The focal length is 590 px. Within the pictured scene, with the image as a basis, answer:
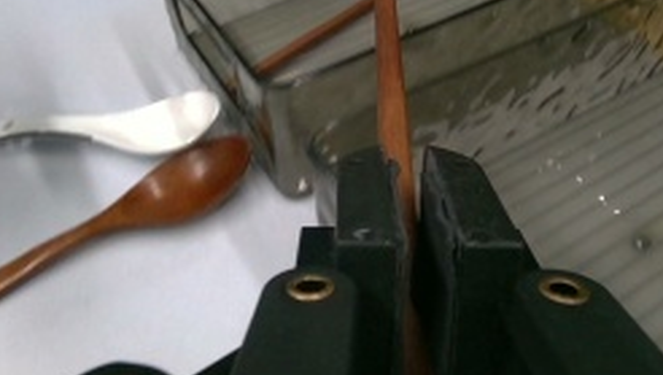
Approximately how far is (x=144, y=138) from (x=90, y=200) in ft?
0.133

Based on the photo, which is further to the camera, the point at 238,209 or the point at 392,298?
the point at 238,209

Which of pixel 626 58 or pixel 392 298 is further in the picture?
pixel 626 58

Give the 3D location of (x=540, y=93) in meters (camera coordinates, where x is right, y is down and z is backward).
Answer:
(0.101, -0.046, -0.280)

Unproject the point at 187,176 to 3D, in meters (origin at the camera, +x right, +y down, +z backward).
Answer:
(-0.069, -0.005, -0.282)

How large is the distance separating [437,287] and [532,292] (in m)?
0.015

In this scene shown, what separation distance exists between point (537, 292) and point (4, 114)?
0.342 meters

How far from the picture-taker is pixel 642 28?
0.288 meters

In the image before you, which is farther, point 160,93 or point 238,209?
point 160,93

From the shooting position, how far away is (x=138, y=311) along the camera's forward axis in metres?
0.256

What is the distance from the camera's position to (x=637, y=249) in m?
0.263

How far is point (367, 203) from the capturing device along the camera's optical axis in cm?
8.4

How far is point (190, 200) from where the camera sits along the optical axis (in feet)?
0.903

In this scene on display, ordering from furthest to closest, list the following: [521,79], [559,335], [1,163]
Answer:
1. [1,163]
2. [521,79]
3. [559,335]

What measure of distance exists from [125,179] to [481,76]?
183 mm

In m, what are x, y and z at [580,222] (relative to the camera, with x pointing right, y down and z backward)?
(0.117, 0.016, -0.274)

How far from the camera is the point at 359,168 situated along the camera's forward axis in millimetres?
95

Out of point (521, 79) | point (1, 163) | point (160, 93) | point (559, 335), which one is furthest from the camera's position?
point (160, 93)

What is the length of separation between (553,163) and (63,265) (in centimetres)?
24.2

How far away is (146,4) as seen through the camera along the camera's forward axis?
1.292 ft

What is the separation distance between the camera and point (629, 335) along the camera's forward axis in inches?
2.44

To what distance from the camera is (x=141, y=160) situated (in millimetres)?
308

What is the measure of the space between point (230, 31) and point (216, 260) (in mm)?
168
